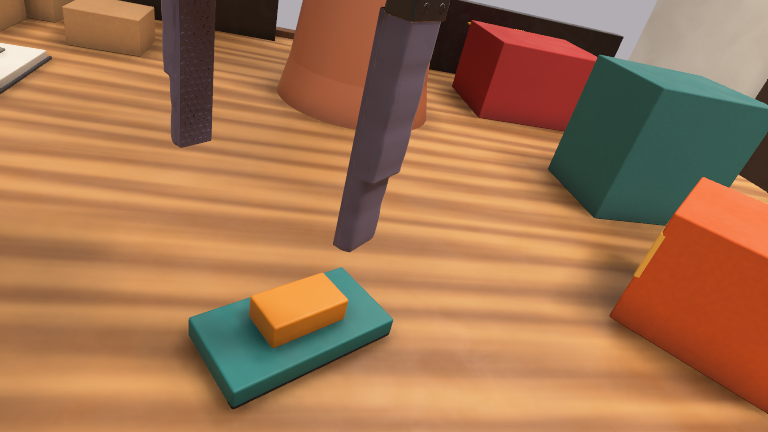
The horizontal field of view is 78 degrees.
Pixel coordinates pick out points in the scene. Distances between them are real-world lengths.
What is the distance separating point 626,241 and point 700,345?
20.7 cm

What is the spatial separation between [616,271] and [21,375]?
0.536 meters

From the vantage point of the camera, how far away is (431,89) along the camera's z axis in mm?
981

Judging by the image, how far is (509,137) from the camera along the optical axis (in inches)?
32.81

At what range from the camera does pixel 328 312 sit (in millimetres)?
331

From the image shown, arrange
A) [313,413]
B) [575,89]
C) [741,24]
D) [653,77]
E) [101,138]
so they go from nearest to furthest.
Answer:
1. [313,413]
2. [101,138]
3. [653,77]
4. [575,89]
5. [741,24]

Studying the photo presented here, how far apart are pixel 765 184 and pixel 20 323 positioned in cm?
358.5

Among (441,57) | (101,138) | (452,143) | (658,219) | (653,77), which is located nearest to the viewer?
(101,138)

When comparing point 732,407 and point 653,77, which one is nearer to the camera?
point 732,407

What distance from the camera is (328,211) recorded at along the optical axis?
1.650 feet

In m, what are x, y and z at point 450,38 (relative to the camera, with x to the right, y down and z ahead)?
(0.153, -0.408, 1.089)

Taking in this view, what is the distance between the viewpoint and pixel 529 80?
862 millimetres

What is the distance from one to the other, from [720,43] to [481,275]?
3833 millimetres

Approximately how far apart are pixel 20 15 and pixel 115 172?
53.0 centimetres

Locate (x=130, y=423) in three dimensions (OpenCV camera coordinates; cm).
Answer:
(-14.4, 11.8, 27.0)

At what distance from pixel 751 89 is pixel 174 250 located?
12.401ft

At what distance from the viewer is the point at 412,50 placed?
0.636 ft

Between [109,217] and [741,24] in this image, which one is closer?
[109,217]

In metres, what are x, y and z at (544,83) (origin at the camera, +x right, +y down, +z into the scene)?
(0.295, -0.243, 0.870)

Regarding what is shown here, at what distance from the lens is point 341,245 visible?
0.246m

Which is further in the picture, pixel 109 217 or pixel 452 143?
pixel 452 143

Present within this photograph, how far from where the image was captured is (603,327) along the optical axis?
17.28 inches

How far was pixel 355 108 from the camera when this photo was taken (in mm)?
699
